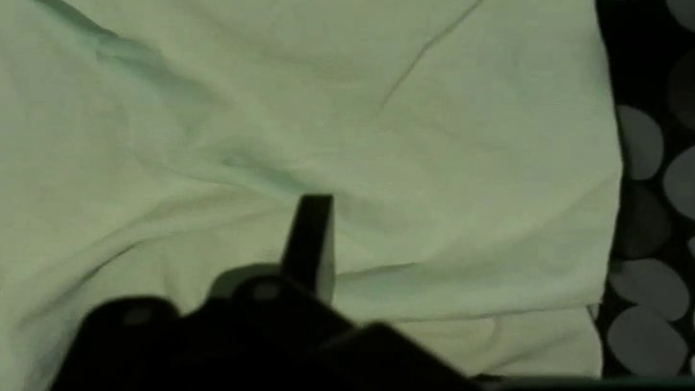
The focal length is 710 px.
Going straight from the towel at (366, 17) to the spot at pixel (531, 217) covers 135 mm.
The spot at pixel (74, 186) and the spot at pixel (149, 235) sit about 81 mm from each other.
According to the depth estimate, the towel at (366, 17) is 365 mm from the camera.
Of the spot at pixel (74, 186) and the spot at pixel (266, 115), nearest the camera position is the spot at pixel (266, 115).
